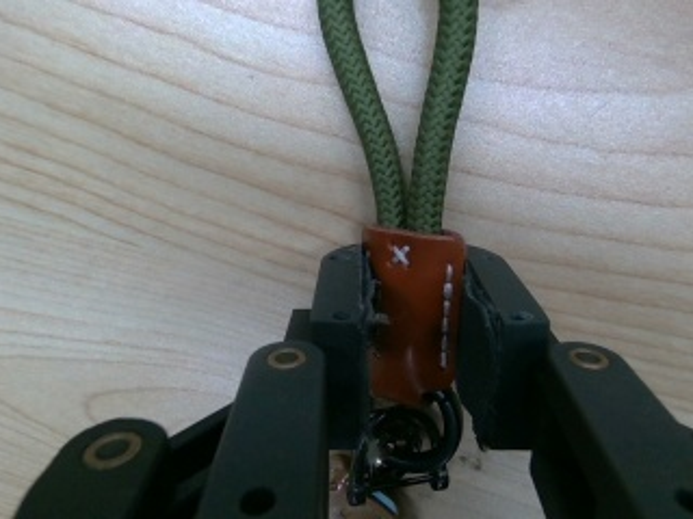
Q: Which is closest to the camera between the spot at (629, 76) and the spot at (16, 396)?
A: the spot at (629, 76)
Q: Find out if the spot at (668, 98) is farther than 70 mm from the camera
(Y/N)
A: Y
Q: What's the camera depth reading for the spot at (46, 111)?
A: 108 mm
